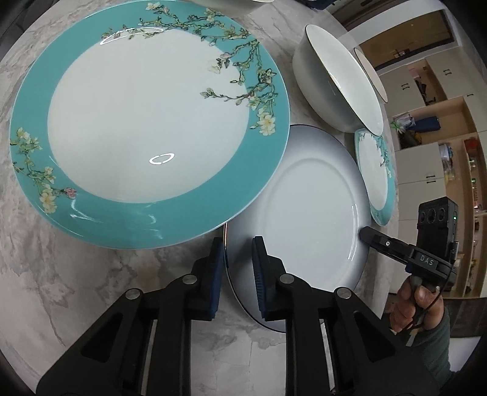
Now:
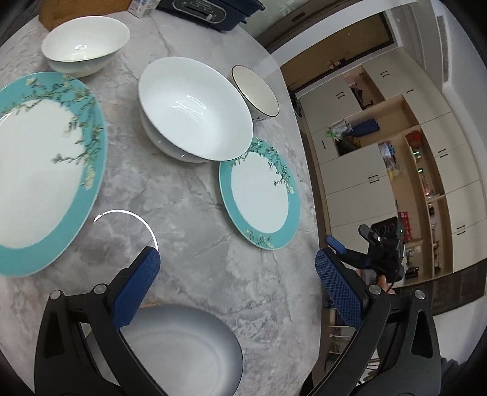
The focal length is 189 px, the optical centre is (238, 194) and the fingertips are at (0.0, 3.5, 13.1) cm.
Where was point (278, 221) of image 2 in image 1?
[381, 200]
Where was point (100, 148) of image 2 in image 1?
[277, 93]
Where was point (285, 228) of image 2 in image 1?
[386, 209]
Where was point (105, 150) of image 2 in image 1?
[285, 96]
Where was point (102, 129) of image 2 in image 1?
[274, 74]
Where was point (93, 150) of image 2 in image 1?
[263, 93]
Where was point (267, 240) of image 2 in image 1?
[377, 216]
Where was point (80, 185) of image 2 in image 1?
[249, 128]
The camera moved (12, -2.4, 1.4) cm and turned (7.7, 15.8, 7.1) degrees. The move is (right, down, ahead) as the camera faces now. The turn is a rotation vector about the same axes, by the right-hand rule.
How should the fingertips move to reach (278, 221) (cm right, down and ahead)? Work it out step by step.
Match in image 1: (381, 200)
Lens distortion: too large to triangulate
Depth ~ 33.8 cm
Right of the camera = (x - centre x) * depth / focal length = (278 - 238) * 33.8 / 189 = 7.2 cm
Down from the camera = (y - centre y) * depth / focal length = (221 - 194) * 33.8 / 189 = 4.8 cm
Offset = (right, down, depth) - fingertips = (7.2, 4.8, 33.8) - (0.0, 3.5, 13.1) = (7.2, 1.3, 20.7) cm
Between the fingers? no
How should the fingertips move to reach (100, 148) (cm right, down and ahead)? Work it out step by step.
Match in image 1: (277, 93)
Lens distortion: too large to triangulate
Depth ~ 14.9 cm
Right of the camera ~ -14.0 cm
Down from the camera ~ -4.7 cm
Offset = (right, down, depth) - fingertips = (-14.0, -4.7, 14.9) - (0.0, 3.5, 13.1) = (-14.0, -8.2, 1.8) cm
Between the fingers? no
